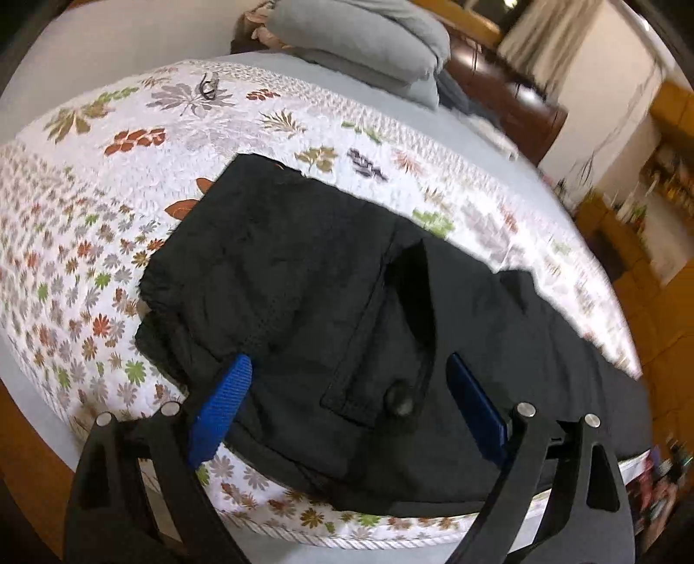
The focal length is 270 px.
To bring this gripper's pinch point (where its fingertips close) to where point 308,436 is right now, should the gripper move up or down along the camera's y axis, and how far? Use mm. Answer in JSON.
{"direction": "down", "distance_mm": 38}

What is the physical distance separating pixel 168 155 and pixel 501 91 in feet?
6.636

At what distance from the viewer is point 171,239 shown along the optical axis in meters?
0.122

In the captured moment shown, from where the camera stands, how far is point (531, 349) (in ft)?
0.624

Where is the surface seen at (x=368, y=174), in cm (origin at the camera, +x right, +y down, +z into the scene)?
(2.7, -15.8, 35.5)

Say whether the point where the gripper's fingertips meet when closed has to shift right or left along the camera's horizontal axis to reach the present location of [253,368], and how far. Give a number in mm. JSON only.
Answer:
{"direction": "left", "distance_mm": 46}

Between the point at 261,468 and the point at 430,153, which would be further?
the point at 430,153

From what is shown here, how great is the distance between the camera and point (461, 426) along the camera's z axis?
13.0cm

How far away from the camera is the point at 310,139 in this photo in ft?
1.153

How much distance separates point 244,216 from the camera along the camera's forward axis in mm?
144

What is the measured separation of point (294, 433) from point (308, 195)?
14.4 cm

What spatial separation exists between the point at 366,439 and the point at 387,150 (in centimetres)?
48.4

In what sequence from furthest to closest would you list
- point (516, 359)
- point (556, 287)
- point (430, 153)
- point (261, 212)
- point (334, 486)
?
1. point (430, 153)
2. point (556, 287)
3. point (516, 359)
4. point (261, 212)
5. point (334, 486)

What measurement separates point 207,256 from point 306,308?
5.9 cm

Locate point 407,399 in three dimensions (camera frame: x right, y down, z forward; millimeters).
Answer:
(31, 61, 130)

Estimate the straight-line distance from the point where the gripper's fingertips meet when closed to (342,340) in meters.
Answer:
0.009

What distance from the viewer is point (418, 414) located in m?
0.128

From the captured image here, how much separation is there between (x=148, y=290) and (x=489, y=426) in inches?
6.17

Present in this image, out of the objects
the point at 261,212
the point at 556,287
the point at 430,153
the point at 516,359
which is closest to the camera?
the point at 261,212

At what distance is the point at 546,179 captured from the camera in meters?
1.510

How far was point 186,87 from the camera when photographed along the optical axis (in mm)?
326

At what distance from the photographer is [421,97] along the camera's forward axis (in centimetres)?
88.9

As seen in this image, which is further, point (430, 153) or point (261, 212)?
point (430, 153)

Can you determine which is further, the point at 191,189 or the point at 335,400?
the point at 191,189

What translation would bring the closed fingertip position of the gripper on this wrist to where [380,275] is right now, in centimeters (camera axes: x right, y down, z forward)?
(2.0, -4.1, 3.5)

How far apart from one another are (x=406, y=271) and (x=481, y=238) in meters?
0.302

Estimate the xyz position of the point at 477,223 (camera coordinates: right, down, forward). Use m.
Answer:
(0.233, -0.113, 0.434)
